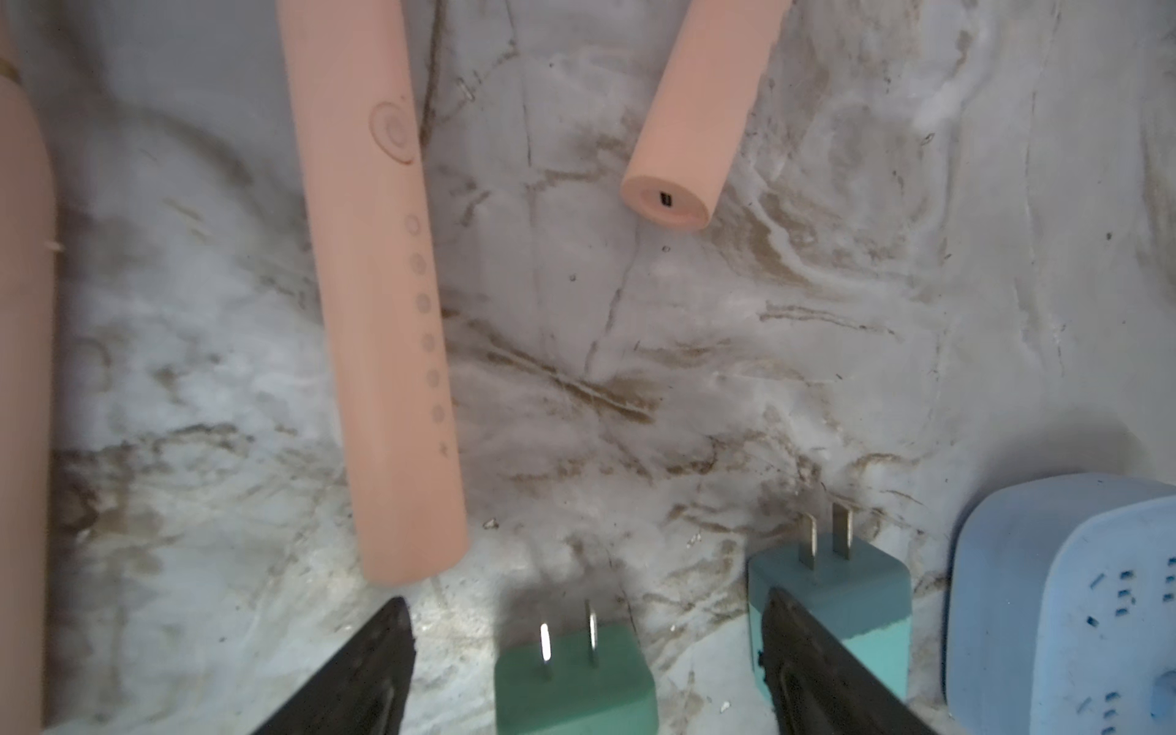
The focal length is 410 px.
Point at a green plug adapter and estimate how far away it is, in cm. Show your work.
Location: (573, 685)
Edge pixels: (495, 670), (648, 670)
Size in the image = 648 - 495 = 153 px
Physical size ~ 4.1 cm
Depth = focal length * physical size / size in the image = 410 * 4.1 / 153 = 11.0 cm
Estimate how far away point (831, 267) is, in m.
0.133
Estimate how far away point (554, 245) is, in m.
0.112
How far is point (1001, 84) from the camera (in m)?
0.142
